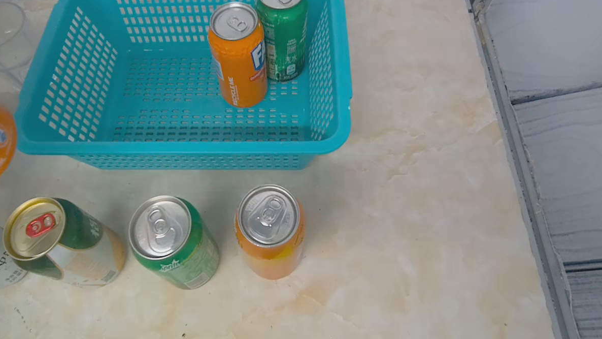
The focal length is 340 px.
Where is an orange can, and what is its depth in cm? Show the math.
Position in the image: (235, 23)
Endpoints: (233, 1), (241, 107)
Size in the image = √((241 − 233)² + (107 − 1)²) = 106 px
Real size ≈ 12.2 cm
Distance = focal length × real size / size in the image = 340 × 12.2 / 106 = 39.1 cm
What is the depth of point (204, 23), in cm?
48.2
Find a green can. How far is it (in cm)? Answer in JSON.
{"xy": [174, 246], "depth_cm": 28.1}
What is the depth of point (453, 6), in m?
0.535
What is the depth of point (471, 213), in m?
0.400
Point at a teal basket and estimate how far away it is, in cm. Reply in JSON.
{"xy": [123, 103], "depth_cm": 48.1}
